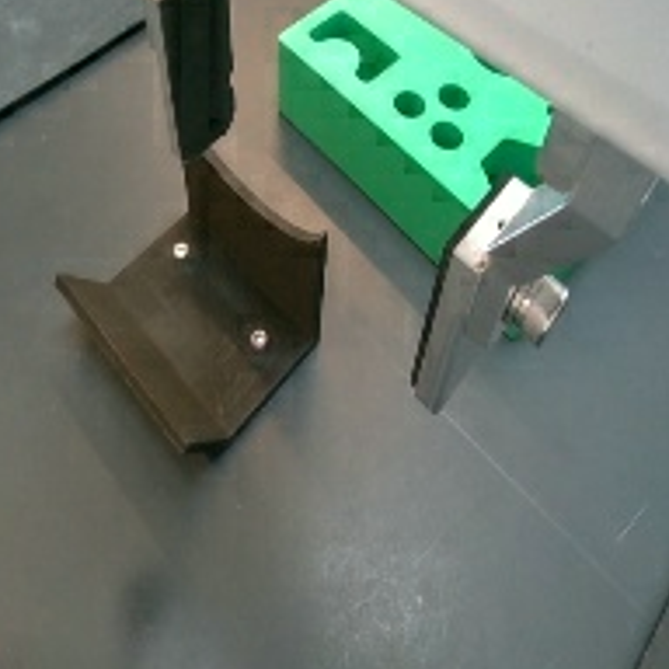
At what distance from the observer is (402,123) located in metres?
0.365

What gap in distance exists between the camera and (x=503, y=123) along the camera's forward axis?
0.372 m

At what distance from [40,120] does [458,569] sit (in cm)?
39.5

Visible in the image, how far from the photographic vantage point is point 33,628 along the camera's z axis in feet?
0.845

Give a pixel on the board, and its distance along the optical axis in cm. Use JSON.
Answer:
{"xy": [409, 113], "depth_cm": 39.2}

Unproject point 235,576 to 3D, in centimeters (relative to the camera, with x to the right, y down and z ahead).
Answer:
(-5.2, 9.5, 27.9)

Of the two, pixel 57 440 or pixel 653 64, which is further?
pixel 57 440

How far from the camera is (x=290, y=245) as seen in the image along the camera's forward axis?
301 millimetres

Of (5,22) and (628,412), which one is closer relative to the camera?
(628,412)

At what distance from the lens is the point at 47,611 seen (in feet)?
0.859

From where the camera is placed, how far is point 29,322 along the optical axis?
1.097 feet

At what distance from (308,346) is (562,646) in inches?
7.08

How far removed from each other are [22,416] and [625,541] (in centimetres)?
34.5

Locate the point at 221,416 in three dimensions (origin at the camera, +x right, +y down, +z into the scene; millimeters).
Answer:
(-66, 36, 311)

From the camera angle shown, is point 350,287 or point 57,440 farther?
point 350,287

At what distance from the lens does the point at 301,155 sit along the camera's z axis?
42.0 centimetres

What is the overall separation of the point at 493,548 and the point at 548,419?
74 mm

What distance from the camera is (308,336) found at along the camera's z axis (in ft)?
1.104
